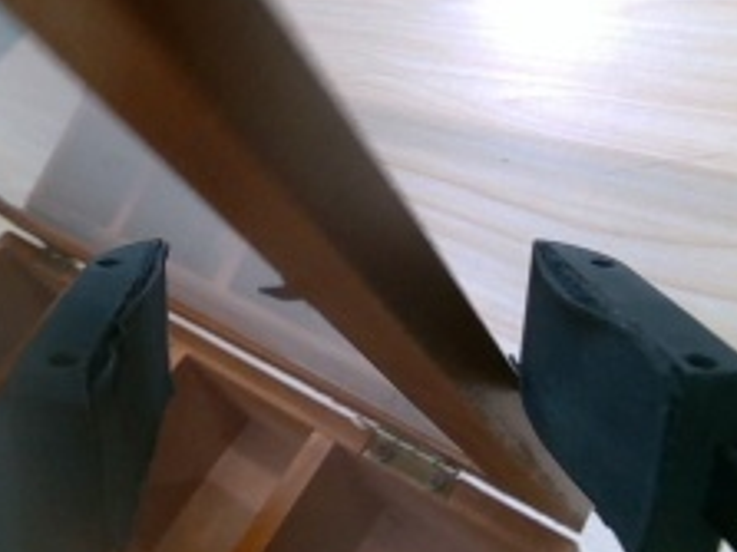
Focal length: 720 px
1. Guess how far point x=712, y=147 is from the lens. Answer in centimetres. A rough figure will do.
28 cm.
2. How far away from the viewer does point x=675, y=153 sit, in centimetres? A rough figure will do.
28 cm.
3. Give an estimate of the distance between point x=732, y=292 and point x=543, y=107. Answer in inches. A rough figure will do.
5 in.
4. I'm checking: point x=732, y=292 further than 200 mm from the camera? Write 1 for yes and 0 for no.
1
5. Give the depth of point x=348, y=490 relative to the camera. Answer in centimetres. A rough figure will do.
21 cm.
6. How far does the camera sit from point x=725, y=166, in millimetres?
273 mm.
